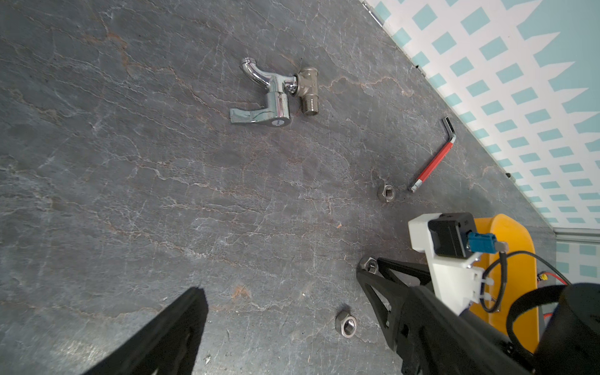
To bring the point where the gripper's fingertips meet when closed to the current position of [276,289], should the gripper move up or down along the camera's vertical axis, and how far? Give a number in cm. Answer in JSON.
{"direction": "down", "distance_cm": 6.1}

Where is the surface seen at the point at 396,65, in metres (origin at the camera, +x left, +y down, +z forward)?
(-0.169, -0.197, 0.378)

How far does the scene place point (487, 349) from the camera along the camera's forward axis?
60mm

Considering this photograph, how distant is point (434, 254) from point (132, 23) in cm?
35.5

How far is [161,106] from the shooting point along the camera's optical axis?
0.21 meters

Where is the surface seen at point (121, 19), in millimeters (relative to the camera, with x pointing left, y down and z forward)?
(174, -147, 202)

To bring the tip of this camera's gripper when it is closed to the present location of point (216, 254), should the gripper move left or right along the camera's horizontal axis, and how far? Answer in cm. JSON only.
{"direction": "left", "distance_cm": 8.7}

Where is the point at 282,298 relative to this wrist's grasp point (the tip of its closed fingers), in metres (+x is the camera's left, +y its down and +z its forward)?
(0.022, 0.071, 0.140)

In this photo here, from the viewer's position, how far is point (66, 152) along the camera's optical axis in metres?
0.17

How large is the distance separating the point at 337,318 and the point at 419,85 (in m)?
0.40

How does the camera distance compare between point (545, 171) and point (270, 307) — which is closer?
point (270, 307)

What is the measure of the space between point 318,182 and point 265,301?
5.70 inches

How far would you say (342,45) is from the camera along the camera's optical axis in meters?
0.33

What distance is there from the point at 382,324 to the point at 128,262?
0.866 ft

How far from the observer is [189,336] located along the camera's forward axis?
8.7 cm

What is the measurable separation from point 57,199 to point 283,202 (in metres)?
0.19

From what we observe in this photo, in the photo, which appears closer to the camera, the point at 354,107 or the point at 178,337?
the point at 178,337

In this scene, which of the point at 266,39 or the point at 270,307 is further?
the point at 266,39

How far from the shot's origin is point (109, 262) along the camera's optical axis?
0.574 feet

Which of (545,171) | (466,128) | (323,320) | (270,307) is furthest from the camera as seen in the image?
(545,171)

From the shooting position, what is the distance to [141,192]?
191 millimetres

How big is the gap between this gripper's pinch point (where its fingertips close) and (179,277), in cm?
15.5

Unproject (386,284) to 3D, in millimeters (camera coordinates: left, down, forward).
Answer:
(-95, 108, 237)

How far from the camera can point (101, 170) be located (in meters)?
0.18

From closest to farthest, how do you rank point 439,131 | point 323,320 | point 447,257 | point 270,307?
point 447,257, point 270,307, point 323,320, point 439,131

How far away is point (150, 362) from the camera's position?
0.07 metres

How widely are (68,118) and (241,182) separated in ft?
0.49
